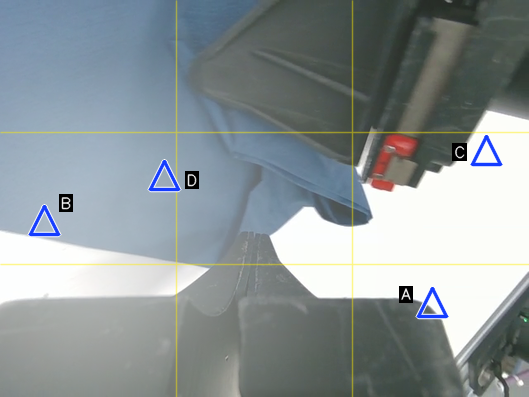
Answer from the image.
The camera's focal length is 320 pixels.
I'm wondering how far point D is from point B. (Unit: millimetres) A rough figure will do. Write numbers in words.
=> forty-eight millimetres
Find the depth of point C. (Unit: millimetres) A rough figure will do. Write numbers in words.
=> two hundred ninety-eight millimetres
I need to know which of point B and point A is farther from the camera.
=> point A
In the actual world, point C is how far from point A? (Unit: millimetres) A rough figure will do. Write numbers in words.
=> one hundred fifty millimetres
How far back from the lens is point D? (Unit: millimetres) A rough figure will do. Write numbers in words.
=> one hundred forty-three millimetres
